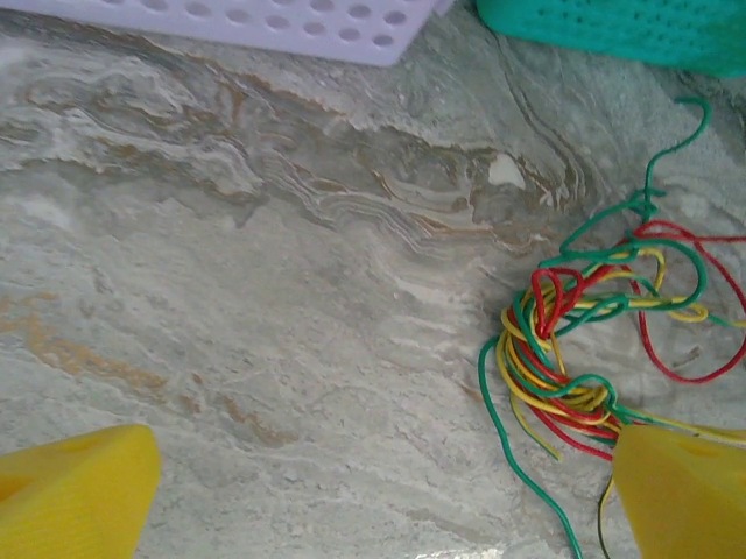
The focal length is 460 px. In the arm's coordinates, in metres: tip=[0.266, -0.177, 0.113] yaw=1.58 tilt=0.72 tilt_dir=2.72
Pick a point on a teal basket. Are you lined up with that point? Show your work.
Teal basket: at (695, 35)
Going straight down, the gripper lands at: (302, 412)
Offset right in the image ≈ 0.187 m
Offset up in the image ≈ 0.183 m
Image right, in the arm's axes = (cos(yaw), sin(yaw)) = (cos(1.58), sin(1.58)) = (-0.009, 1.000)
Image up, in the arm's axes = (-sin(yaw), cos(yaw)) = (-1.000, -0.009)
Move = offset right × image right + offset up × image up = 0.187 × (-0.009, 1.000) + 0.183 × (-1.000, -0.009) = (-0.185, 0.185) m
Goal = tip + move = (0.266, -0.177) + (-0.185, 0.185) = (0.081, 0.008) m
Distance to move = √((-0.185)² + 0.185²) = 0.262 m
Lined up (within 0.02 m)? 0.262 ≥ 0.02, so no
